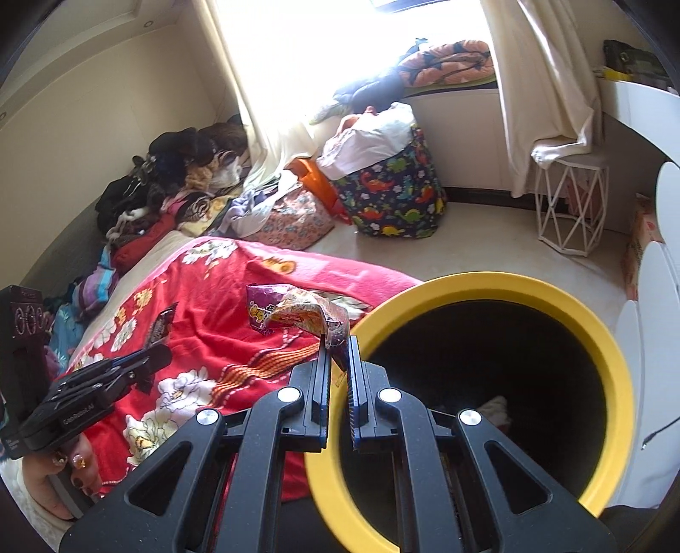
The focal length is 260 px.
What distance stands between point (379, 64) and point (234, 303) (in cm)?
144.1

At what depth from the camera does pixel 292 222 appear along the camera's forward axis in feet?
4.613

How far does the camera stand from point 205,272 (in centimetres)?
52.3

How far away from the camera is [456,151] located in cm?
112.1

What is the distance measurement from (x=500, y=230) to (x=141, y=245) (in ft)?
6.503

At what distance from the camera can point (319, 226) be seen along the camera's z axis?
1533 mm

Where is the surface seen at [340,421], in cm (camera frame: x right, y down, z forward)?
(0.2, 10.7, 17.6)

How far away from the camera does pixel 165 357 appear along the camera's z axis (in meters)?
0.155

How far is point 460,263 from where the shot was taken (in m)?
0.994

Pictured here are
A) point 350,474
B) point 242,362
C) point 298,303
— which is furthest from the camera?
point 242,362

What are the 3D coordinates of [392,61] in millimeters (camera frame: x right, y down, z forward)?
(289, -1163, 1014)

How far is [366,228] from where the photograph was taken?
1315 mm

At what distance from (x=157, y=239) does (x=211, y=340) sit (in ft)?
4.719

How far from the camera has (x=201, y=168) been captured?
57.12 inches

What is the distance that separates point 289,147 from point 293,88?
486mm

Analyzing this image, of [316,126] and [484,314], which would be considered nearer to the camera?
[484,314]

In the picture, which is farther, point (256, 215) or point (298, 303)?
point (256, 215)

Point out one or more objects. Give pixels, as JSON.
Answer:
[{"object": "yellow-rimmed black trash bin", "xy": [594, 336]}]
